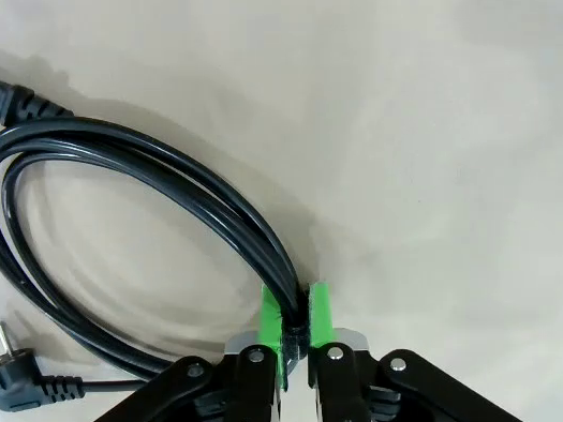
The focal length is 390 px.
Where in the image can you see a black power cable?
(242, 230)

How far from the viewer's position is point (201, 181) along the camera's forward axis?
0.421 ft

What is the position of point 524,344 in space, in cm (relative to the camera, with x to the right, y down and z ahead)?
(13.3, 7.4, 17.6)

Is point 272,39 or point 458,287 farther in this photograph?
point 458,287

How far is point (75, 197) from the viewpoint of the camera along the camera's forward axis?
0.457 ft

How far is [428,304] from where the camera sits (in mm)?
161

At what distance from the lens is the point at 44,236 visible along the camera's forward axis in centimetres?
14.6

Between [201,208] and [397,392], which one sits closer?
[397,392]

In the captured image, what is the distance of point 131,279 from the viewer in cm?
15.4

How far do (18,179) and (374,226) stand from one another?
0.15 meters

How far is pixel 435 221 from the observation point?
14.6 cm

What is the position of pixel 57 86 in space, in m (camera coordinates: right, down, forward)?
(-0.083, -0.046, 0.123)

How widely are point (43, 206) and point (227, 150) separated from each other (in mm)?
82

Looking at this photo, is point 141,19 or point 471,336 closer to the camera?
point 141,19

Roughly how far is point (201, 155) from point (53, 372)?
15.4 cm

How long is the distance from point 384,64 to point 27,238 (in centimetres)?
16.1

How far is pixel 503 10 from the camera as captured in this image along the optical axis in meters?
0.11

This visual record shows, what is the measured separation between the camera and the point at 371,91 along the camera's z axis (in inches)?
4.98
